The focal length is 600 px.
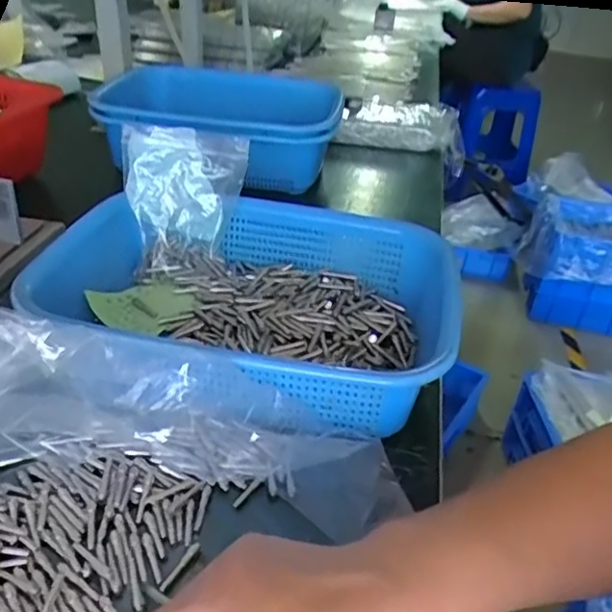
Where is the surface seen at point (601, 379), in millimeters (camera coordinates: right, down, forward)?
(631, 157, 1279)

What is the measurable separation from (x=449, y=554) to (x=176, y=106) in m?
0.692

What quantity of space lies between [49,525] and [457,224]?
217.0 cm

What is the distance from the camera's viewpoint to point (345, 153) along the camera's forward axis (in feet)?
2.992

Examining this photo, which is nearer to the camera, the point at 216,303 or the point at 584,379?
the point at 216,303

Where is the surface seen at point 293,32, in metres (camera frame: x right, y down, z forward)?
(-0.034, -0.707, 1.549)

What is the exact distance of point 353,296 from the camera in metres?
0.486

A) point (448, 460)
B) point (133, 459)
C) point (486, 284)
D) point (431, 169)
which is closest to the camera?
point (133, 459)

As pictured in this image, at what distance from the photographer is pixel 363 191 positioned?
76.6 centimetres

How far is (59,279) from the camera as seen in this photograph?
0.433 meters

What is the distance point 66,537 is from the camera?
0.313 m

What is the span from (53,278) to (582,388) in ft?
3.779

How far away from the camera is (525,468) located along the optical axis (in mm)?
332

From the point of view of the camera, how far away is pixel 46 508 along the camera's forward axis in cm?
32.5

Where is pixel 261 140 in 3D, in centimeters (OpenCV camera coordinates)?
(-5.0, -18.5, 67.1)

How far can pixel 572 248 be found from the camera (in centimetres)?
177.2

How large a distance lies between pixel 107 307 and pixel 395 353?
22.7cm

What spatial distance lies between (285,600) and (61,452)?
0.616 feet

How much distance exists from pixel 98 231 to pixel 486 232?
211.1 cm

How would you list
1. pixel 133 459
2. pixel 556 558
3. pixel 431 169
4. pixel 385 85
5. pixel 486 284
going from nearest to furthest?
1. pixel 556 558
2. pixel 133 459
3. pixel 431 169
4. pixel 385 85
5. pixel 486 284

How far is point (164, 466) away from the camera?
35.3 centimetres

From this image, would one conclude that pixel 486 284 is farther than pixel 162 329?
Yes

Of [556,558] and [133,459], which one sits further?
[133,459]
